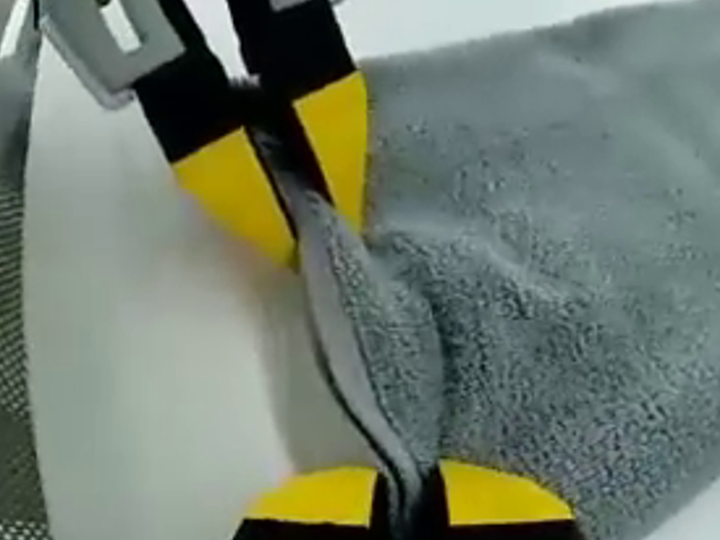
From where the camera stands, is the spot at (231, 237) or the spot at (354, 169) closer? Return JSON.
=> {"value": "spot at (354, 169)"}
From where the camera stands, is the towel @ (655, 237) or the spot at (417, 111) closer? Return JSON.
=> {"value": "towel @ (655, 237)"}
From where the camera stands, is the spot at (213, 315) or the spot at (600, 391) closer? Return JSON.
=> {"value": "spot at (600, 391)"}
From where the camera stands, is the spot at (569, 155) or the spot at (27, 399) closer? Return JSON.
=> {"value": "spot at (27, 399)"}
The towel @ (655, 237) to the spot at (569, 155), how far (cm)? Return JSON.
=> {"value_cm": 4.3}
